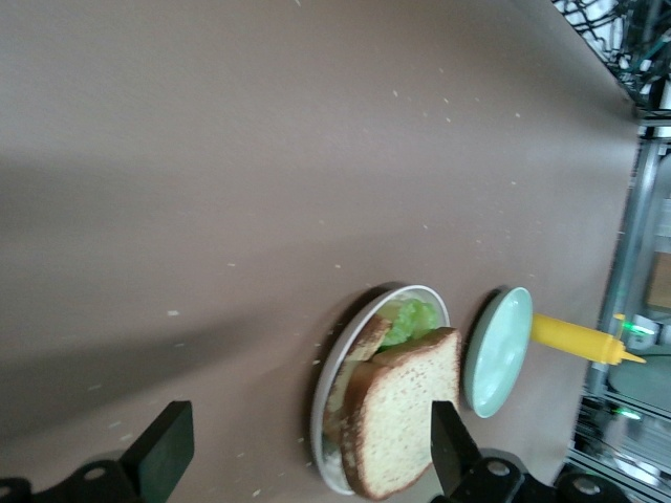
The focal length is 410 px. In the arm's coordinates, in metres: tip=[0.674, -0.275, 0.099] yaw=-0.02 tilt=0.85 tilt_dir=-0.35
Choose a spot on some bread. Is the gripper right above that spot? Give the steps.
Bread: pixel (392, 388)
Going straight down, the gripper lands at: (181, 323)
Error right in the picture ~ 0.122 m
Error up in the picture ~ -0.084 m
Picture right, in the arm's axes = (cos(yaw), sin(yaw)) = (cos(-0.02), sin(-0.02)) = (1.000, -0.020)
Picture up, in the arm's axes = (-sin(yaw), cos(yaw)) = (0.020, 1.000)
Move = error right * picture right + error up * picture up = 0.122 * (1.000, -0.020) + (-0.084) * (0.020, 1.000) = (0.120, -0.086) m
New position = tip + move = (0.674, -0.275) + (0.120, -0.086) = (0.794, -0.361) m
Distance to move = sqrt(0.120**2 + (-0.086)**2) = 0.148 m
Lined up (within 0.02 m)? 0.148 >= 0.02, so no
